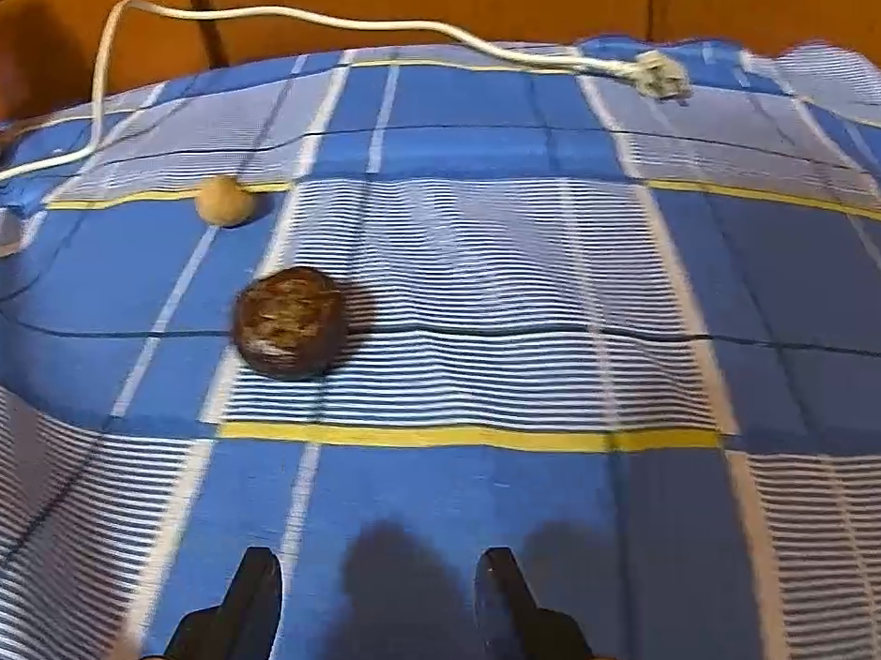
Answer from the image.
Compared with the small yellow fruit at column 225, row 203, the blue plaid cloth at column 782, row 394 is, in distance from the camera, closer.
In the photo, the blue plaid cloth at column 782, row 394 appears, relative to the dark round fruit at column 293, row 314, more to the right.
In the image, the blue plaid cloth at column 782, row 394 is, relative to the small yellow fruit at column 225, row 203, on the right.
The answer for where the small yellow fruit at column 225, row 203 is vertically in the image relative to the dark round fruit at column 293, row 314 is up.
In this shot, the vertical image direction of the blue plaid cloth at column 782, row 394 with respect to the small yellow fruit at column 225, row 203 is down.
